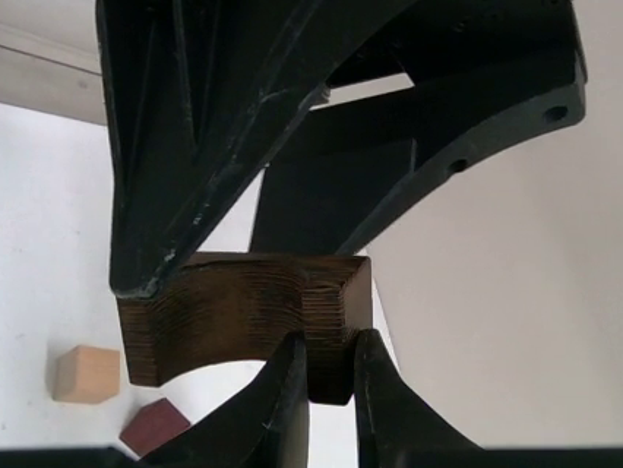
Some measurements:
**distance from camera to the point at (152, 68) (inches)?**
6.0 inches

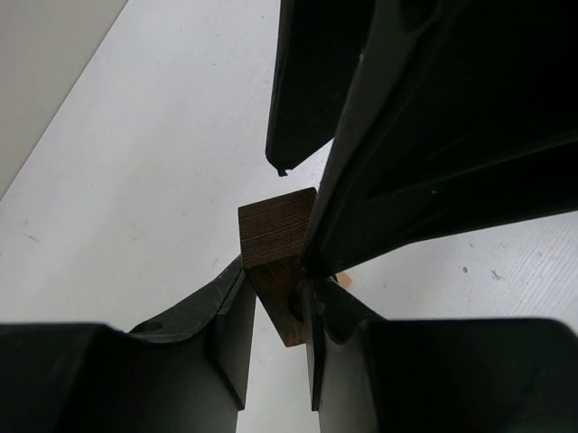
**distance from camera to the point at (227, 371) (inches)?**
3.4 inches

